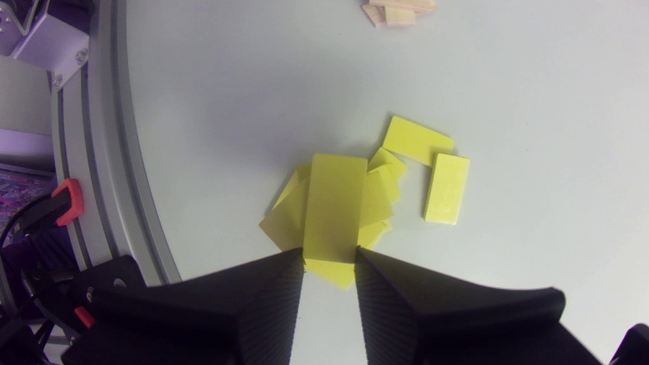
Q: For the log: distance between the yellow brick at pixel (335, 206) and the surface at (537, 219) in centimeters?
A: 15.3
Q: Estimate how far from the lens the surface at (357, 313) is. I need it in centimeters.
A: 17.6
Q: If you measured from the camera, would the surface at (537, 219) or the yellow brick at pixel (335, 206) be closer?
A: yellow brick at pixel (335, 206)
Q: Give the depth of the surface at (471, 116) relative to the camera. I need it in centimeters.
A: 16.7
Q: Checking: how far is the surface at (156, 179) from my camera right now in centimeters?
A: 19.0
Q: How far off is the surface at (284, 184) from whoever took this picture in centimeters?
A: 18.0
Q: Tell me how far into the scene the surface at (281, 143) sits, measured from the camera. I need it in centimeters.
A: 18.0
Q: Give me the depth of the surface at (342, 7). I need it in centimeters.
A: 17.5
